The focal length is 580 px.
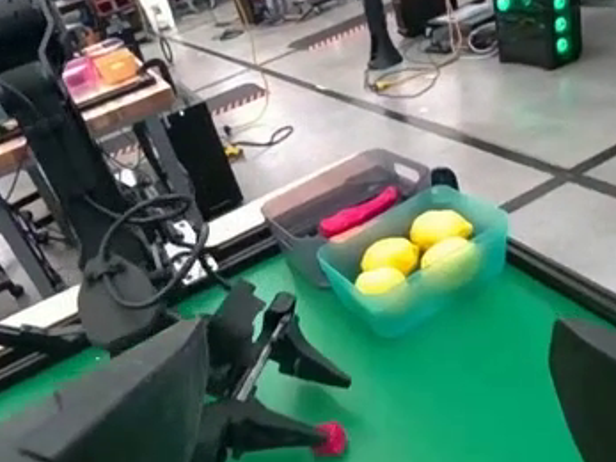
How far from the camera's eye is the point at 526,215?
227.7 cm

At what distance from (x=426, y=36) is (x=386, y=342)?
4647 mm

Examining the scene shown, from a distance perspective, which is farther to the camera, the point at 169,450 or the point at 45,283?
the point at 45,283

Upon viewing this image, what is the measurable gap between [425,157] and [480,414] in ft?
8.428

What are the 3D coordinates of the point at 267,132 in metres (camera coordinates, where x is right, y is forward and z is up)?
(-0.270, 3.913, 0.658)

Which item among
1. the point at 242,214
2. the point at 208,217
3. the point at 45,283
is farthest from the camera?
the point at 208,217

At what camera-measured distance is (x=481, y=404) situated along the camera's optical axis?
0.499 metres

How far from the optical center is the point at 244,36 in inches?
236.54

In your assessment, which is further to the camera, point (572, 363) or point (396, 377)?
point (396, 377)

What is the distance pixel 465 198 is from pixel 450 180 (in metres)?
0.120

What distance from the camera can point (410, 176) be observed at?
0.780 metres

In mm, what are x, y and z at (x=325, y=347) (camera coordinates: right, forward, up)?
(20, 620, -125)

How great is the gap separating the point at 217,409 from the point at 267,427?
0.146 ft

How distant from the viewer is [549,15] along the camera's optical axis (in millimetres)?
3382

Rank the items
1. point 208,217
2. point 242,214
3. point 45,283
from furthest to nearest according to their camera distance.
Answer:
1. point 208,217
2. point 45,283
3. point 242,214

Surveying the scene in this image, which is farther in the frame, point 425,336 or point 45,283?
point 45,283

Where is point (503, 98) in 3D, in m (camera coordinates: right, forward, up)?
(1.128, 3.331, 0.761)

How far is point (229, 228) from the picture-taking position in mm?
913

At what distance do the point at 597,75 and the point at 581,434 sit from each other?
11.964 ft

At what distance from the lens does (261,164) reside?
3.491 metres

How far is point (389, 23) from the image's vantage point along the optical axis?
5.121m

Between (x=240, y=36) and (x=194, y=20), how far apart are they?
0.574 metres

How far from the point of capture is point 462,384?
1.717 ft
